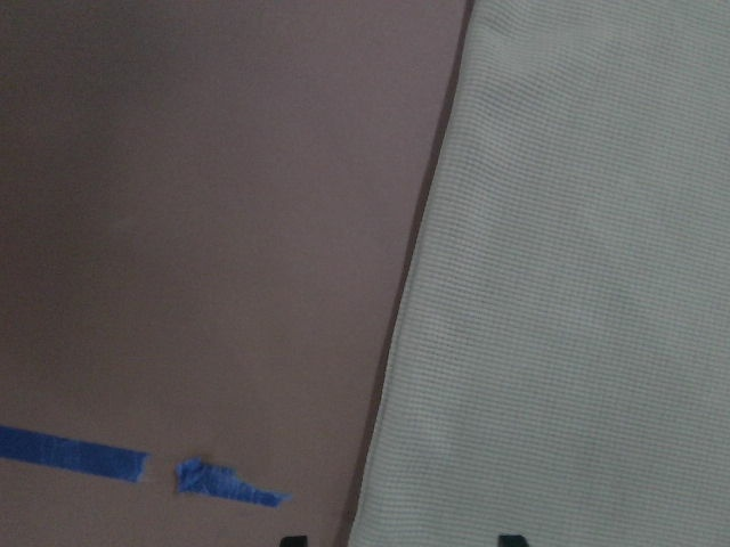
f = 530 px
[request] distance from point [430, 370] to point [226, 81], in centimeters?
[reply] 12.3 centimeters
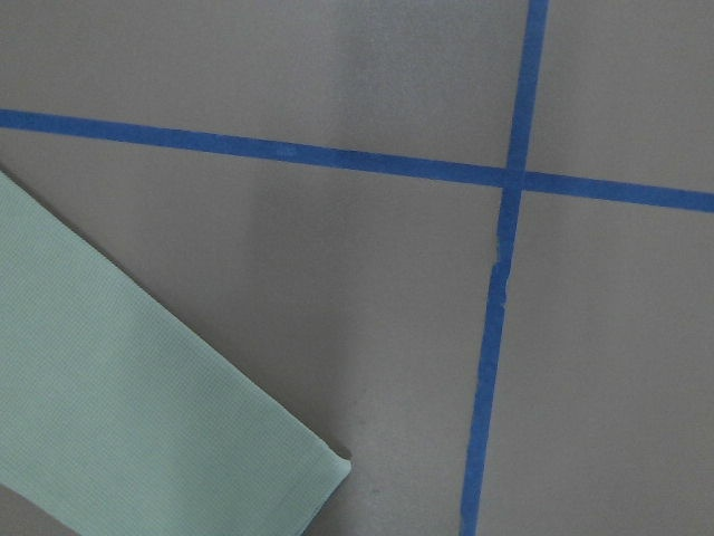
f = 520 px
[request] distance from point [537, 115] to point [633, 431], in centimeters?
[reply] 17.5 centimeters
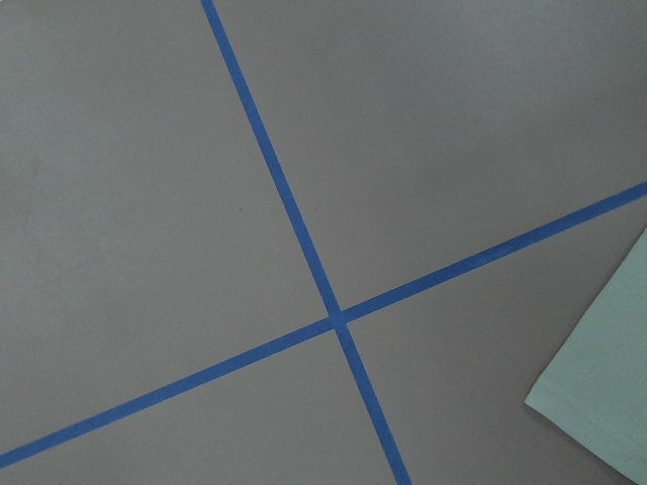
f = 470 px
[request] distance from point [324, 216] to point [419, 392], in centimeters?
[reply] 15.9 centimeters
